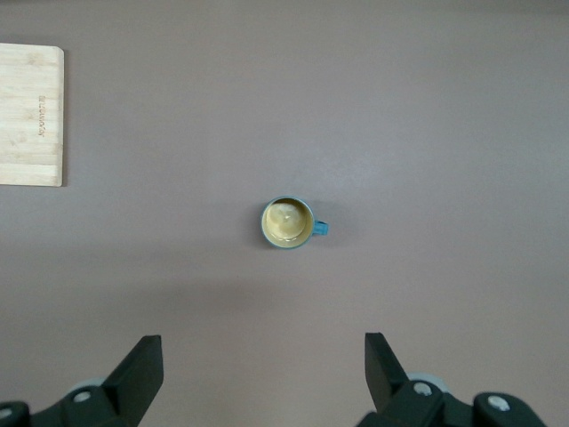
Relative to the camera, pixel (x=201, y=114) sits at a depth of 60.8 cm.
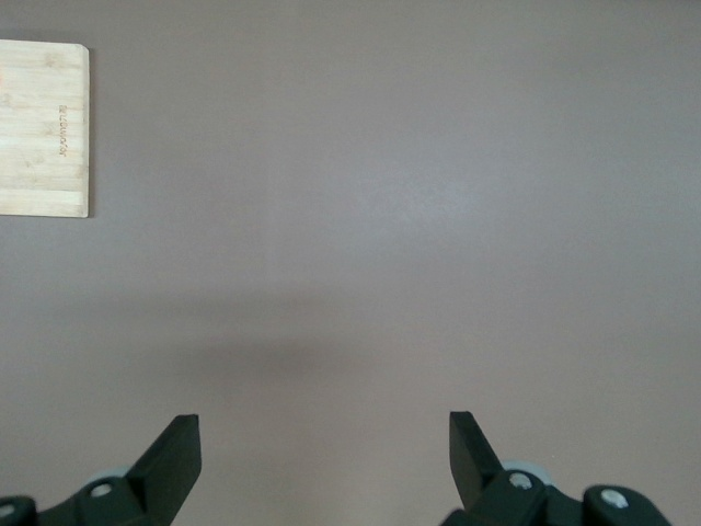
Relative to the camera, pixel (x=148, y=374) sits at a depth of 62.8 cm.
